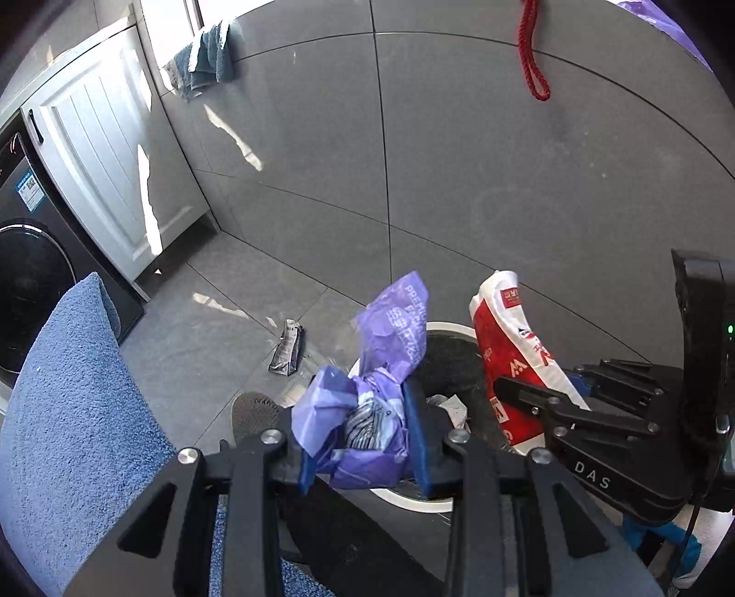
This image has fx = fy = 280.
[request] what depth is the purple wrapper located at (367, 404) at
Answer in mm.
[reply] Approx. 97 mm
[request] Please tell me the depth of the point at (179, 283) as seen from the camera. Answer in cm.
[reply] Approx. 85.9 cm
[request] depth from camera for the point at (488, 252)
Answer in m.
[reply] Approx. 0.357 m
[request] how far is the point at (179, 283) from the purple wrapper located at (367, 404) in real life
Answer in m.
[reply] Approx. 1.020 m
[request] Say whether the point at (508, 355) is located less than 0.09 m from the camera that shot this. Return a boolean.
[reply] False
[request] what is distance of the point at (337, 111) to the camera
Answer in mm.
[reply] Approx. 314 mm
